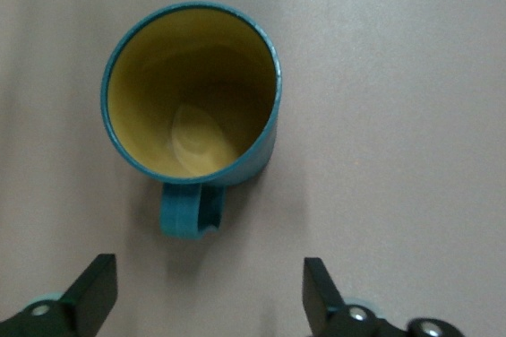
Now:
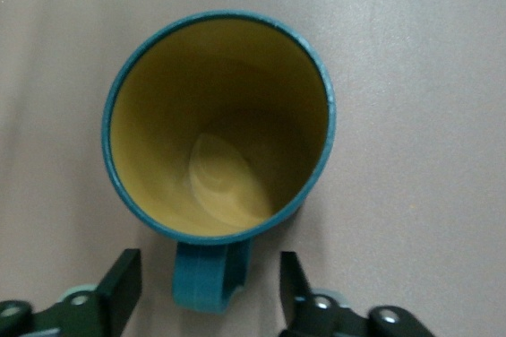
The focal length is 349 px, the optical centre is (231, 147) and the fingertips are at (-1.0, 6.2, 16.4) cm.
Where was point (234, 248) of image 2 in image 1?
[209, 198]
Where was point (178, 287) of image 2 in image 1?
[164, 219]
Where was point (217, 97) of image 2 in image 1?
[194, 72]
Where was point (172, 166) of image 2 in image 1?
[157, 132]
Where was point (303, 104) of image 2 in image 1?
[262, 78]
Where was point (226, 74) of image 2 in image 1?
[201, 53]
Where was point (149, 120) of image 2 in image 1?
[137, 92]
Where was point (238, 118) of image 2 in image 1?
[213, 90]
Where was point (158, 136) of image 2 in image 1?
[145, 106]
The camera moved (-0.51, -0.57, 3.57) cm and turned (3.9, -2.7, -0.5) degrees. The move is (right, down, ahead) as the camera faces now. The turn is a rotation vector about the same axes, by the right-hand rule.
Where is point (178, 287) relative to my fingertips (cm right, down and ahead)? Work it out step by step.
Same point in image 1: (164, 219)
Lens distortion: small
Corrected for the turn = (164, 219) rotated by (-3.9, 2.7, 0.5) degrees = (179, 243)
Disparity in y = 243 - 287 = -44 px
Pixels from centre = 243 - 147 = 96 px
Depth = (focal length × move down - pixels from centre × move ahead) / disparity = (349 × (-0.57) - 96 × 3.57) / (-44) = (-198.93 - 342.72) / (-44) = -541.65 / (-44) = 12.3 cm
Right of the camera = (x - centre x) × depth / focal length = (178 - 231) × 12.3 / 349 = -1.9 cm
Down from the camera = (y - centre y) × depth / focal length = (287 - 147) × 12.3 / 349 = 4.9 cm
From the fingertips = (right, down, depth) - fingertips = (-1.9, 4.9, 12.3) - (-1.0, 6.2, 16.4) = (-0.9, -1.3, -4.1) cm
Between the fingers? maybe
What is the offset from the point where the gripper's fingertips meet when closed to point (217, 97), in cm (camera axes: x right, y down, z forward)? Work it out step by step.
Same point in image 1: (194, 72)
Lens distortion: small
Corrected for the turn = (194, 72) rotated by (-3.9, 2.7, 0.5) degrees = (211, 97)
Disparity in x = 211 - 217 = -6 px, too small to triangulate
Estimated depth ≈ 19.2 cm
Right of the camera = (x - centre x) × depth / focal length = (217 - 231) × 19.2 / 349 = -0.8 cm
Down from the camera = (y - centre y) × depth / focal length = (97 - 147) × 19.2 / 349 = -2.8 cm
From the fingertips = (right, down, depth) - fingertips = (-0.8, -2.8, 19.2) - (-1.0, 6.2, 16.4) = (0.2, -9.0, 2.8) cm
Between the fingers? no
